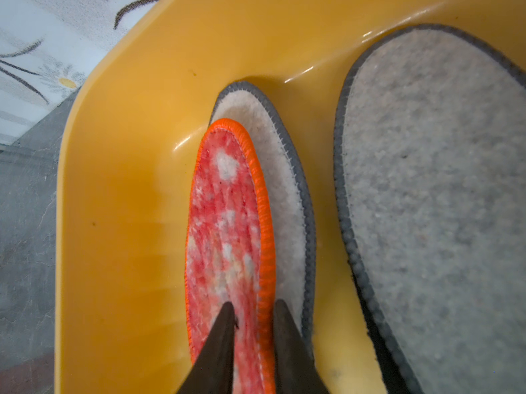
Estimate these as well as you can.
> How far is the red-orange insole near x=230, y=237 from me, looking through this camera?
Its depth is about 4.5 inches.
> Left/right offset of the grey-white felt insole near x=451, y=137 with respect to the end effector?
Just about 3.0 inches right.
> what's the forward distance to the grey-white felt insole near x=451, y=137 from the fingertips along the gripper's axis
Around 0.9 inches forward.
> What's the left-right and up-down distance between where the gripper is pointing and the red-orange insole near x=230, y=237?
Adjust 0.4 inches left and 0.6 inches up.
